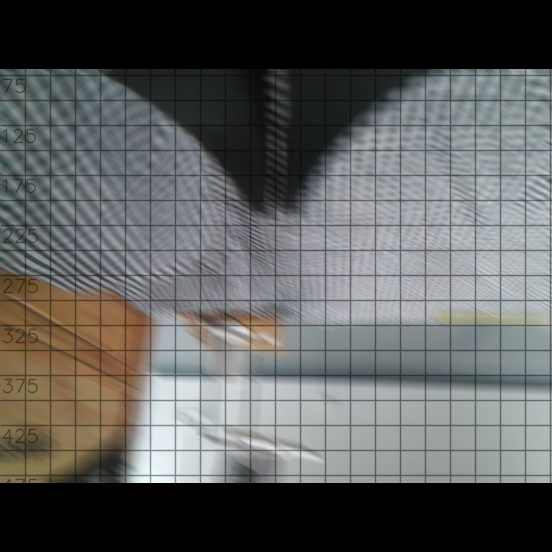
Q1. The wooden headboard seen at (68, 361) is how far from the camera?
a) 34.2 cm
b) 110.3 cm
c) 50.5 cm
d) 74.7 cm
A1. b) 110.3 cm

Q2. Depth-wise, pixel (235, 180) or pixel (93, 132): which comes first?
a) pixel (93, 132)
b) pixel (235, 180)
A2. b) pixel (235, 180)

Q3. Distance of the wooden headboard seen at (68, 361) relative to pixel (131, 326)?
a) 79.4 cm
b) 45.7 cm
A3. b) 45.7 cm

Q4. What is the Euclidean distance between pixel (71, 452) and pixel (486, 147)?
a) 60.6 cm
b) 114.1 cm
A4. b) 114.1 cm

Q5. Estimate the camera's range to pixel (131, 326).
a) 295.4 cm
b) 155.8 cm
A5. b) 155.8 cm

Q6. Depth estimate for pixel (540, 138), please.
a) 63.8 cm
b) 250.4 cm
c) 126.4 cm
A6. a) 63.8 cm

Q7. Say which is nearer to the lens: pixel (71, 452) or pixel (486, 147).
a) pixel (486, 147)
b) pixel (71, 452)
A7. a) pixel (486, 147)

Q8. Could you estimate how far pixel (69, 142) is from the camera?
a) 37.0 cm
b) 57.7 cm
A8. b) 57.7 cm

